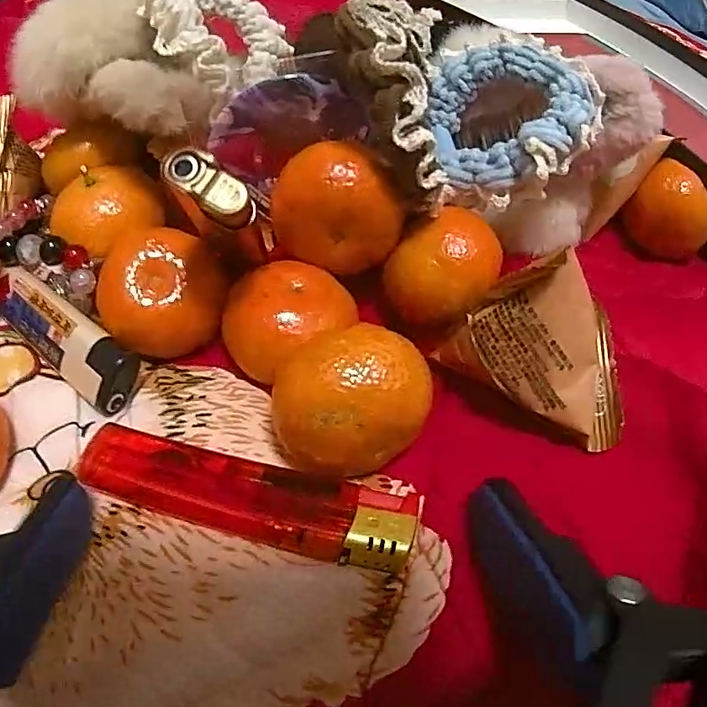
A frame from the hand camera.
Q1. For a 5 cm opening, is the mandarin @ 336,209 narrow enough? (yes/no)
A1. yes

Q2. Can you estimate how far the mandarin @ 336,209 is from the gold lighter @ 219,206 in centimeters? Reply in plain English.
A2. Looks like 4.4 cm.

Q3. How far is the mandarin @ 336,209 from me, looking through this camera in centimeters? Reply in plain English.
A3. It's 13.5 cm away.

